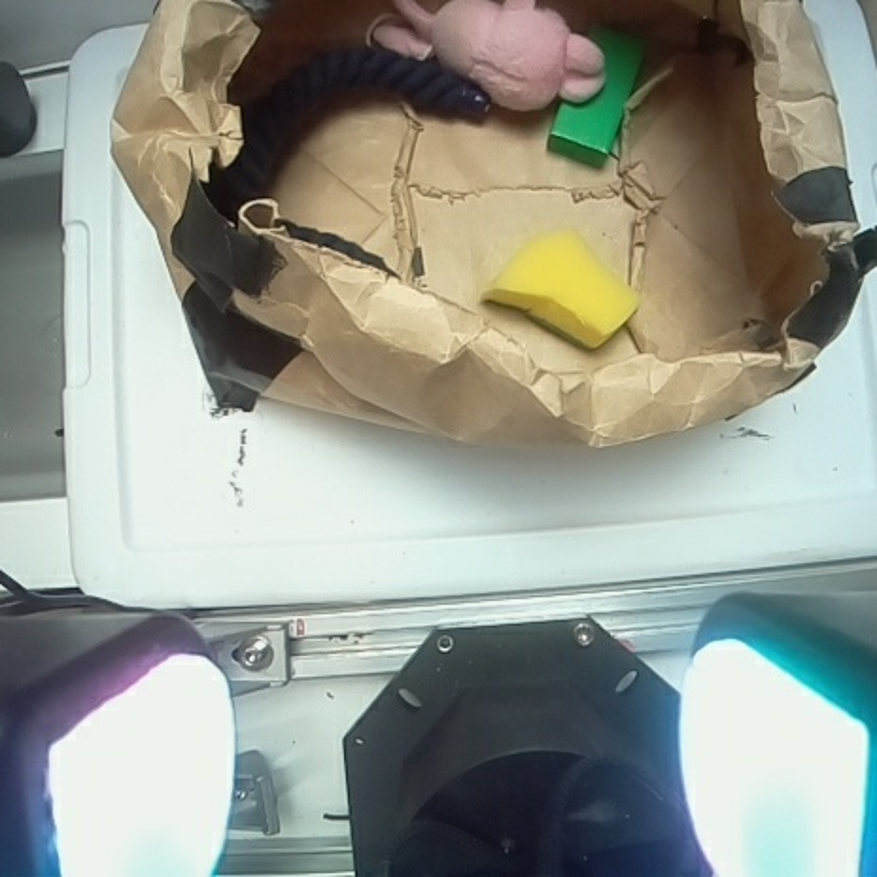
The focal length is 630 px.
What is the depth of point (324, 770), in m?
0.292
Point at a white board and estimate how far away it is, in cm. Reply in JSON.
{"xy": [488, 509], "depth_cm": 28.8}
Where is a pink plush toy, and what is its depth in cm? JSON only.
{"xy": [498, 48], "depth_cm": 26.7}
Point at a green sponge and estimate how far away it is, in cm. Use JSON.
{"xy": [600, 97], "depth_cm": 28.4}
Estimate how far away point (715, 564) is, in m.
0.282
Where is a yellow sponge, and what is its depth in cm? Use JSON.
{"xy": [564, 288], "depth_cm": 27.1}
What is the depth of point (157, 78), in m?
0.204
